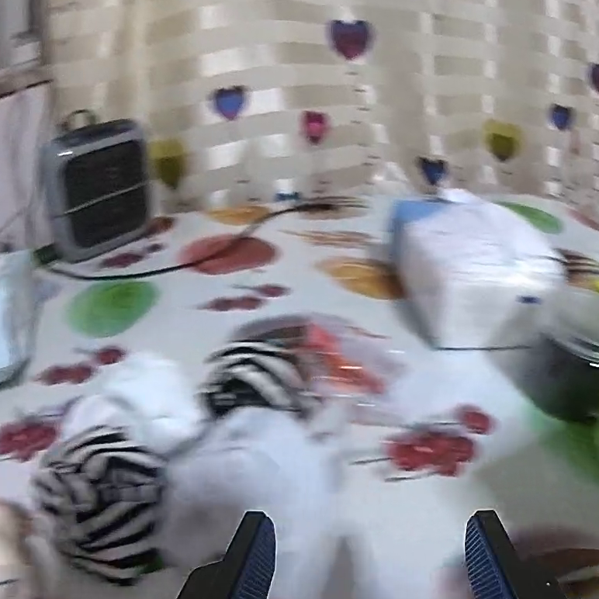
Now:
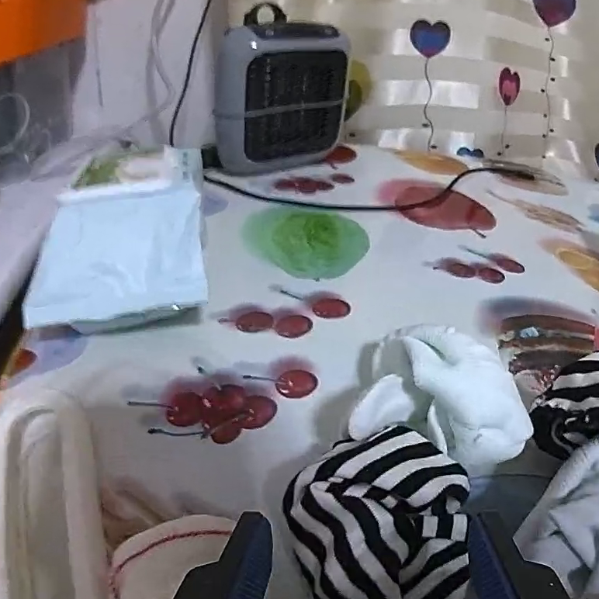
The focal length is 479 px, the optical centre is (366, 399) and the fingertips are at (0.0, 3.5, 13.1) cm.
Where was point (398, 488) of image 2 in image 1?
[84, 464]
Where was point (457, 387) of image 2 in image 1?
[132, 393]
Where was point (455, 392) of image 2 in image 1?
[131, 396]
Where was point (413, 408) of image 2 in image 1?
[111, 413]
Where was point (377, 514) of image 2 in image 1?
[73, 484]
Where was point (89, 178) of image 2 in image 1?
out of view
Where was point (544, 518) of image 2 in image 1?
[175, 473]
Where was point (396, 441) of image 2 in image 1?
[90, 435]
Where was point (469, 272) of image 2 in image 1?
[231, 305]
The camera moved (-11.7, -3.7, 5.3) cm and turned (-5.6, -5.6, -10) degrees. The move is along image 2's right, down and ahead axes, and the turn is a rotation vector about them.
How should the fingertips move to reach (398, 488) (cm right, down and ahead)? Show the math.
Match in image 1: (84, 464)
Lens distortion: too large to triangulate
Estimated depth ≈ 14.2 cm
Right of the camera = (x − centre x) × depth ÷ focal length = (398 − 366) × 14.2 ÷ 479 = 0.9 cm
Down from the camera = (y − centre y) × depth ÷ focal length = (488 − 399) × 14.2 ÷ 479 = 2.6 cm
Offset = (right, down, depth) − fingertips = (0.9, 2.6, 14.2) − (0.0, 3.5, 13.1) = (0.9, -0.9, 1.1) cm
Is that point where the fingertips would close? maybe
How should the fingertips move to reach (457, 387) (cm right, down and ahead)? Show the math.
Match in image 1: (132, 393)
Lens distortion: too large to triangulate
Estimated depth ≈ 16.3 cm
Right of the camera = (x − centre x) × depth ÷ focal length = (457 − 366) × 16.3 ÷ 479 = 3.1 cm
Down from the camera = (y − centre y) × depth ÷ focal length = (387 − 399) × 16.3 ÷ 479 = -0.4 cm
Offset = (right, down, depth) − fingertips = (3.1, -0.4, 16.3) − (0.0, 3.5, 13.1) = (3.1, -3.9, 3.2) cm
Is that point where the fingertips would close? no
